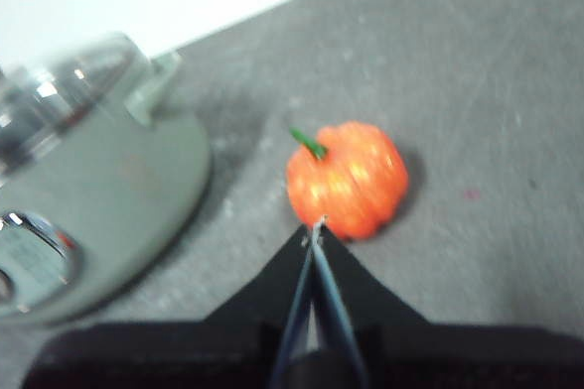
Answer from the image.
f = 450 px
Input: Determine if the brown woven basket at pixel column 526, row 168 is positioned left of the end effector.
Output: I can't answer that: there isn't a brown woven basket in the photo.
